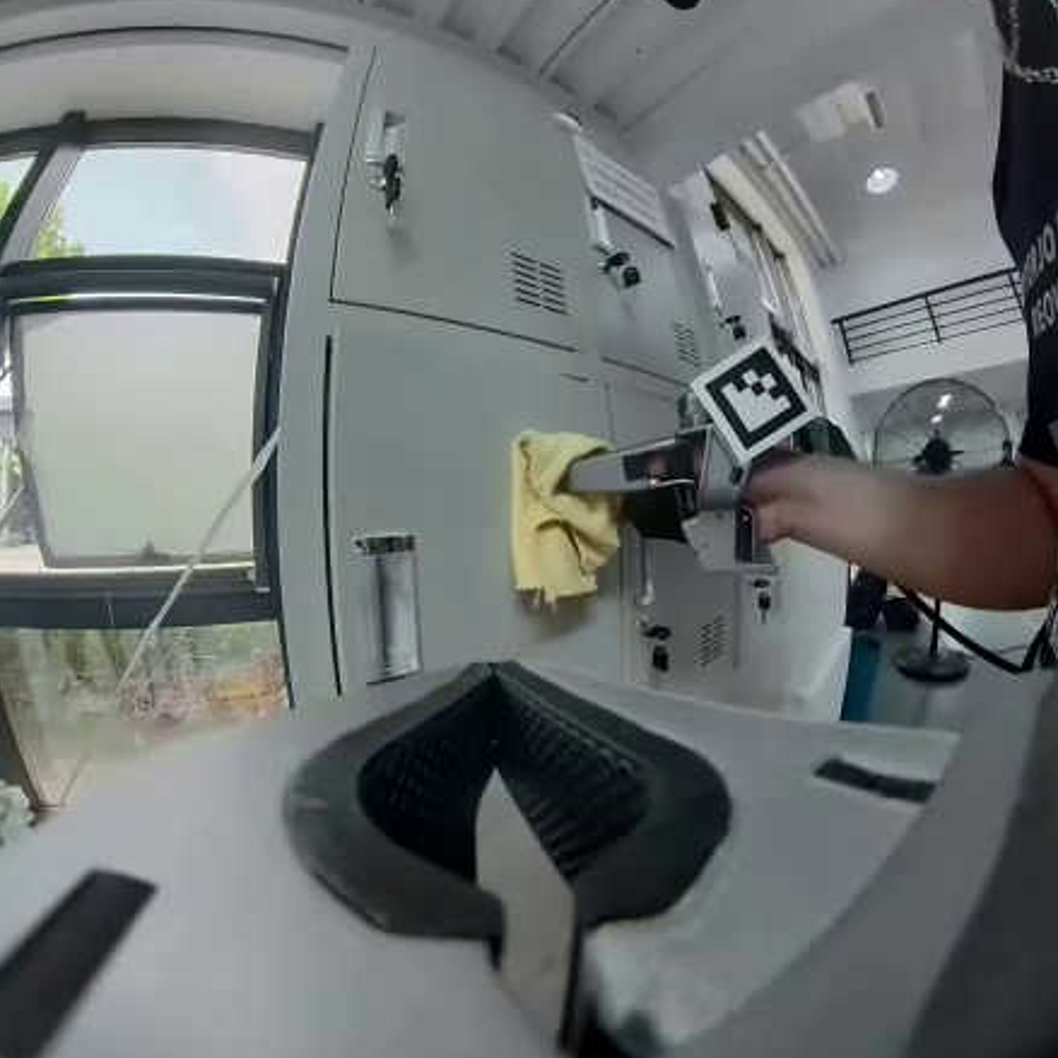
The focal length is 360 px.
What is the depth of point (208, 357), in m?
0.847
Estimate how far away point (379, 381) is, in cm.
25.0
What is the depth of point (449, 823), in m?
0.076
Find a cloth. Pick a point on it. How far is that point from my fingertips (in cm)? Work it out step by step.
Where the fingertips would meet: at (509, 652), depth ~ 11.0 cm
Cloth: at (555, 512), depth ~ 29.6 cm
Forward = object depth - fingertip depth = 29.6 - 11.0 = 18.6 cm
Right of the fingertips ~ 5.1 cm
Down from the fingertips ~ -3.1 cm
Distance = sqrt(forward**2 + right**2 + down**2) = sqrt(18.6**2 + 5.1**2 + (-3.1)**2) = 19.5 cm
